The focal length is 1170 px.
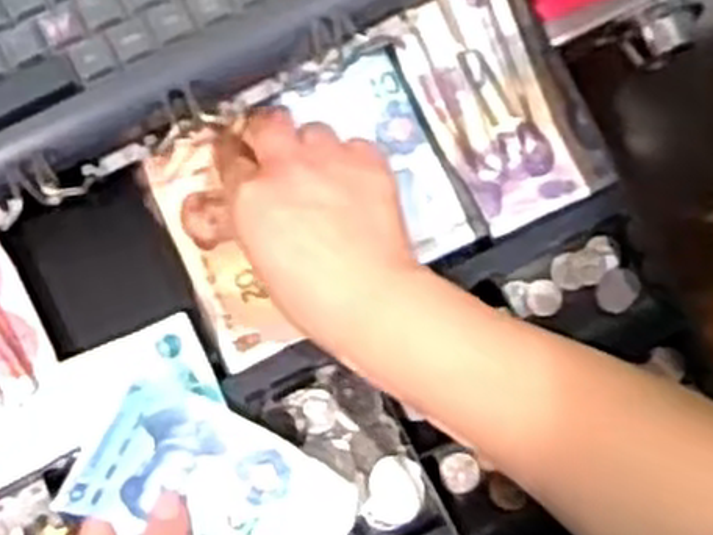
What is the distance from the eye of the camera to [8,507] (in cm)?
55.7

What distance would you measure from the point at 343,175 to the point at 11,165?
0.146 meters

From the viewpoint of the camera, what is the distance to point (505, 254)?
58.2cm

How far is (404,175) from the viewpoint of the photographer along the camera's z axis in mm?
616

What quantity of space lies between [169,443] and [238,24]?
7.52 inches

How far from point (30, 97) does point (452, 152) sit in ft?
0.696

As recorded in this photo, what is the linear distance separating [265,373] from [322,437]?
4.2cm

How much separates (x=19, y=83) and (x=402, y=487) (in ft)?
0.843

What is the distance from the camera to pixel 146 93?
53.2 cm

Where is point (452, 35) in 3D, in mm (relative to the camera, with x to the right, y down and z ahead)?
(49, -117, 603)

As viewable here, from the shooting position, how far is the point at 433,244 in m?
0.599

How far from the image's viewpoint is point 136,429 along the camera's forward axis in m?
0.516

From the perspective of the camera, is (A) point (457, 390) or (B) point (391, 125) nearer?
(A) point (457, 390)

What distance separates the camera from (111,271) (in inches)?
24.67

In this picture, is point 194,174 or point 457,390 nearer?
point 457,390

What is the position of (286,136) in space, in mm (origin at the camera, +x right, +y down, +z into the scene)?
(-33, -62, 566)

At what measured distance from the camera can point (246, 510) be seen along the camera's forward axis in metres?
0.532

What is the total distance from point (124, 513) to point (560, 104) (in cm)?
30.1

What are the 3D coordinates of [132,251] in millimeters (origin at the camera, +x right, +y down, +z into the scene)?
(-120, -8, 629)

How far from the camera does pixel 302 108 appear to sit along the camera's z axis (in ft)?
1.946
